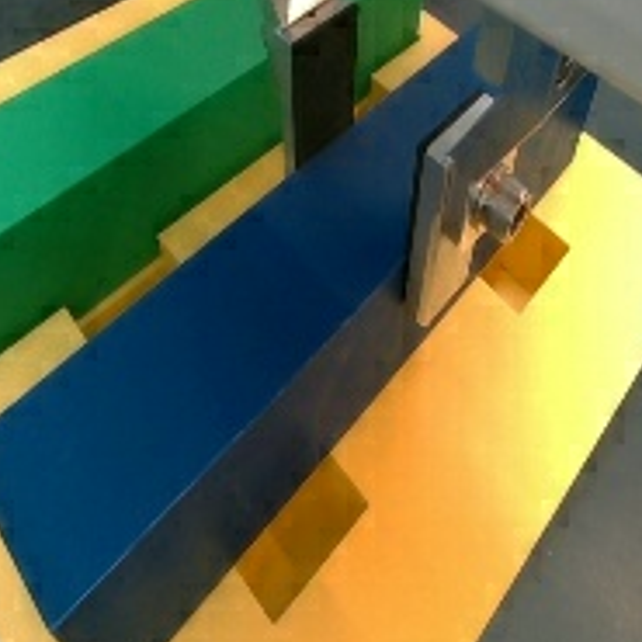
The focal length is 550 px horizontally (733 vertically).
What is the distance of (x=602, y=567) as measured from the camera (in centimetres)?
18.8

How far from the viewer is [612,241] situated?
0.19m

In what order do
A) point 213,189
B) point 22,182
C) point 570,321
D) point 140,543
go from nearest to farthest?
point 140,543 → point 22,182 → point 570,321 → point 213,189

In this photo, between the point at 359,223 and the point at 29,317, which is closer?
the point at 359,223

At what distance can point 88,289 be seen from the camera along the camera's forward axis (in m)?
0.17

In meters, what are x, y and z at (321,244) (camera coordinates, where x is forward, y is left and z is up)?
(0.133, 0.000, 0.014)

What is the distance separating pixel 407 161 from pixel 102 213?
0.09 m

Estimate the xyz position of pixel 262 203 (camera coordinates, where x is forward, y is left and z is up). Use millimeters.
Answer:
(139, 15, 22)

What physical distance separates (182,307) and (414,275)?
0.176ft

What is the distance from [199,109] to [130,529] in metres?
0.11

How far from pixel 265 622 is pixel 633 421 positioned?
16.9 cm

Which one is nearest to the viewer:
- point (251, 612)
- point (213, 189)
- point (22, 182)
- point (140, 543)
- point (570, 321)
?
point (140, 543)

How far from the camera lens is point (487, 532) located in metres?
0.14

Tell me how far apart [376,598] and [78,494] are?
0.227 ft

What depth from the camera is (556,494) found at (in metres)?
0.14

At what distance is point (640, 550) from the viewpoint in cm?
19.1

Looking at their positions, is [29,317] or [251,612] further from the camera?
[29,317]

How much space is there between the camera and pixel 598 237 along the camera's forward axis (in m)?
0.19

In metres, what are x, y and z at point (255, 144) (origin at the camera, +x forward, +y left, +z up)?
(0.195, 0.023, 0.047)

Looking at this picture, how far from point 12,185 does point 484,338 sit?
138 millimetres

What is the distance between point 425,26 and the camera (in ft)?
0.80

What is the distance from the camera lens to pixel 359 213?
0.454 ft

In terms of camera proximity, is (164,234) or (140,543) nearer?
(140,543)
